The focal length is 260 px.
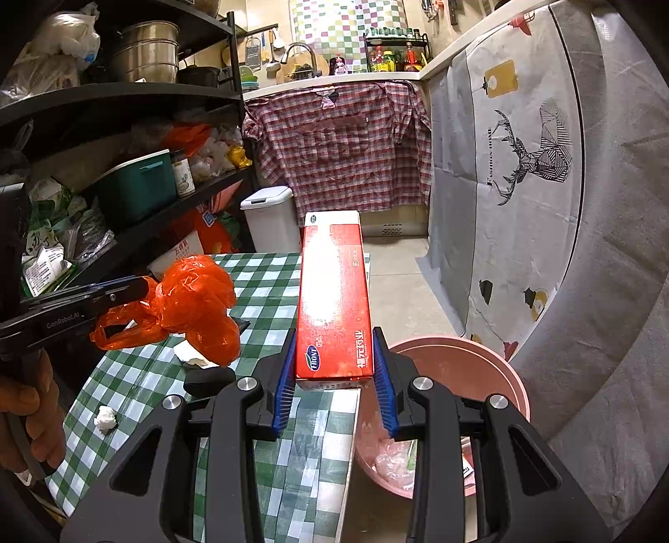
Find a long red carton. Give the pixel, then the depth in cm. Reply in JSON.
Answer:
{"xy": [334, 292], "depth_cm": 12.3}

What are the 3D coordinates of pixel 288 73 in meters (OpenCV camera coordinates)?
(-0.275, -1.194, 1.169)

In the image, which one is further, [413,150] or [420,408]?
[413,150]

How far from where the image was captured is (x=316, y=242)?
14.4 cm

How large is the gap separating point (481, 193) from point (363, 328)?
52.8cm

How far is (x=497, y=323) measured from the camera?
0.47 metres

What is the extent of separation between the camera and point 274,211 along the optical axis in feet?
3.24

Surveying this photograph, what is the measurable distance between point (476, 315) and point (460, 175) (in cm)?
37.1

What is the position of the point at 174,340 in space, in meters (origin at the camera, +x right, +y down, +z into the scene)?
(-0.272, 0.113, 0.365)

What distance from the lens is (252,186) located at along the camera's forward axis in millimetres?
1137

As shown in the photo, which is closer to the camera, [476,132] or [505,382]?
[505,382]

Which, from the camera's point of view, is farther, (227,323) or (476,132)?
(476,132)

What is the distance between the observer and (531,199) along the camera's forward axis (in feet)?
1.02

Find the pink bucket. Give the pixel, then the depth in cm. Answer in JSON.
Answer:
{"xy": [494, 368], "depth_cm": 31.0}

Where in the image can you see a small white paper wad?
[104, 417]

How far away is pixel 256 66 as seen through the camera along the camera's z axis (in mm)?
1254

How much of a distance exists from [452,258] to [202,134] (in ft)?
3.21

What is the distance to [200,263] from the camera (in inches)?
7.09

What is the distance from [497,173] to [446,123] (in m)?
0.40

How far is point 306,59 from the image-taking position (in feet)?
3.65
